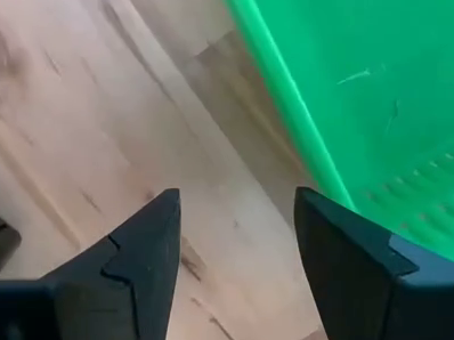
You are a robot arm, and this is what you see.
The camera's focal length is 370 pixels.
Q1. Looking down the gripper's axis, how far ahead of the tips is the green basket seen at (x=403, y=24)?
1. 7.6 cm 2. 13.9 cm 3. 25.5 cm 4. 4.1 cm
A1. 1

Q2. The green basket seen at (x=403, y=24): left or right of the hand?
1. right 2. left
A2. 1

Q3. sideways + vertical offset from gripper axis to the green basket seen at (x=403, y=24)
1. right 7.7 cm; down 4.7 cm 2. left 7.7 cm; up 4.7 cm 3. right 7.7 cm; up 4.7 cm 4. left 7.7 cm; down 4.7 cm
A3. 3

